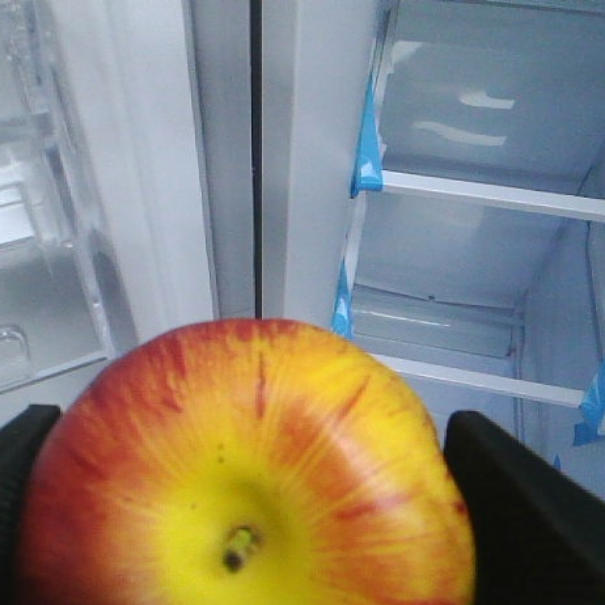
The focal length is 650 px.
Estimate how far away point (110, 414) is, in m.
0.10
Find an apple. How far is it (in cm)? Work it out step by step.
Pixel: (246, 478)
Edge pixels: (32, 474), (449, 474)
Apparent span = 449 - 32 = 417 px
Real span ~ 6.1 cm
Depth = focal length * real span / apparent span = 650 * 6.1 / 417 = 9.5 cm
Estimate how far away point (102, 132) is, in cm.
19.0
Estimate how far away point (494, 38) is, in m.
0.75
